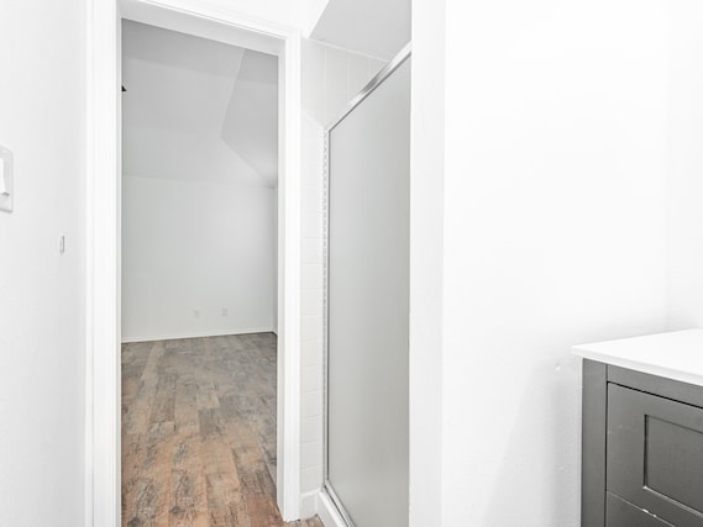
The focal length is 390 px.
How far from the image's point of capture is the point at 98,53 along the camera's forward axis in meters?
1.33

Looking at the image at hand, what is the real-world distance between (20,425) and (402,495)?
1.00 m

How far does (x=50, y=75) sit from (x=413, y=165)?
89cm

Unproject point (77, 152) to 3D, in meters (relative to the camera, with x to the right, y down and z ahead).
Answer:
(-0.87, -0.35, 1.21)

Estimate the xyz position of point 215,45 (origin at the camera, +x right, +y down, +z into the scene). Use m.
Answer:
(-0.96, -1.55, 2.74)

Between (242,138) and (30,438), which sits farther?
(242,138)

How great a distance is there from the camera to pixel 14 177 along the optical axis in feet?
2.32

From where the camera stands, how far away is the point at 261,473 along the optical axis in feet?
6.66

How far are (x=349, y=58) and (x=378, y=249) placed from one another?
1.03 m

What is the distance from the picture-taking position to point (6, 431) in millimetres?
670

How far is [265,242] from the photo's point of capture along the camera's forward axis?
5.82 metres

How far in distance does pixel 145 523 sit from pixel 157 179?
177 inches

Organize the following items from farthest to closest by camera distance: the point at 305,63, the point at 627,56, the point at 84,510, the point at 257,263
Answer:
the point at 257,263
the point at 305,63
the point at 84,510
the point at 627,56

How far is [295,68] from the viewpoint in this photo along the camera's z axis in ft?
5.46

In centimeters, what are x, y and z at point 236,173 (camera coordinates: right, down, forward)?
(-158, -124, 532)

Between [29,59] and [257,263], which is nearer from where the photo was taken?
[29,59]

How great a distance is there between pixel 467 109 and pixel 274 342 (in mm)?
4732

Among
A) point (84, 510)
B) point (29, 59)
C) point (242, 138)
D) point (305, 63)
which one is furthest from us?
point (242, 138)

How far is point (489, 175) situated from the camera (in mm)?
835

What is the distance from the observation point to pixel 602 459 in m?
0.80

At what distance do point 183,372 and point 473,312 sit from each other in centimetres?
368

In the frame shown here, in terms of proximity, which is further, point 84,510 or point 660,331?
point 84,510

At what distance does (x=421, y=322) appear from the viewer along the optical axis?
2.83ft
